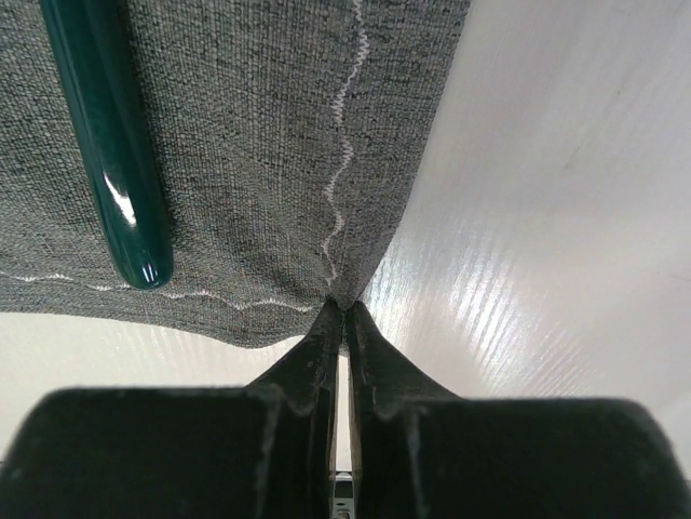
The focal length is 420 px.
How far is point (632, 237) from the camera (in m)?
0.131
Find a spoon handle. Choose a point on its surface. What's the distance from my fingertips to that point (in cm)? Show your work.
Where the fingertips would meet: at (343, 307), depth ≈ 14.9 cm
Spoon handle: at (109, 142), depth ≈ 9.6 cm
Forward = object depth - fingertip depth = 9.6 - 14.9 = -5.3 cm
Right of the fingertips ≈ -5.3 cm
Down from the fingertips ≈ -4.4 cm
Distance = √(forward² + right² + down²) = √((-5.3)² + (-5.3)² + (-4.4)²) = 8.7 cm
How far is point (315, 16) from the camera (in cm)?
8.4
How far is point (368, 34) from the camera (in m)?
0.086
